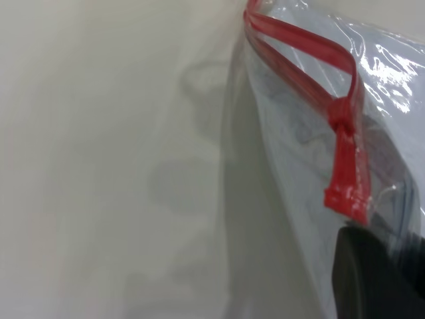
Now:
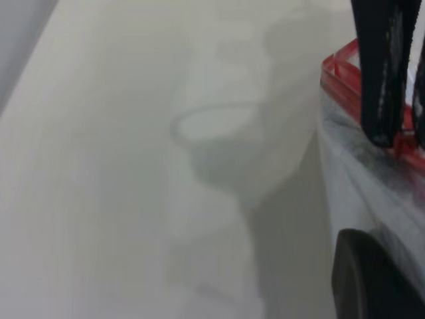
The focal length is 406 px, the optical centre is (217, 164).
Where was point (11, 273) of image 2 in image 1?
out of view
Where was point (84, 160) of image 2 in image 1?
[50, 73]
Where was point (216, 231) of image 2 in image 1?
[188, 148]
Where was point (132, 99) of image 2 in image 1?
[106, 21]
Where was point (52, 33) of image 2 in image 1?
out of view
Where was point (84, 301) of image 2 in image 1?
[40, 204]
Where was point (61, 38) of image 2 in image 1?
out of view
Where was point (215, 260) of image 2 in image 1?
[186, 174]
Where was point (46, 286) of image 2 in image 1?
out of view
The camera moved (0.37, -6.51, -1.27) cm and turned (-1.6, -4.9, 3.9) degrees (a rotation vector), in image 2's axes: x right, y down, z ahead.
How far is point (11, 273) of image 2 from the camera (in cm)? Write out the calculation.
In image 1: out of view, so can't triangulate
Depth ≈ 27.4 cm
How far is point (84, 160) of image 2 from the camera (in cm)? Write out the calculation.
In image 1: (50, 73)
Lens distortion: small
With the camera's turn undone = (50, 73) rotated by (1.6, 4.9, -3.9) degrees = (82, 74)
Disparity in y = 74 - 160 = -86 px
Pixels from centre = 74 - 164 = -90 px
Depth = (focal length * move down - pixels from centre * move ahead) / disparity = (406 * (-6.51) - (-90) * (-1.27)) / (-86) = (-2643.06 - 114.3) / (-86) = -2757.36 / (-86) = 32.1 cm
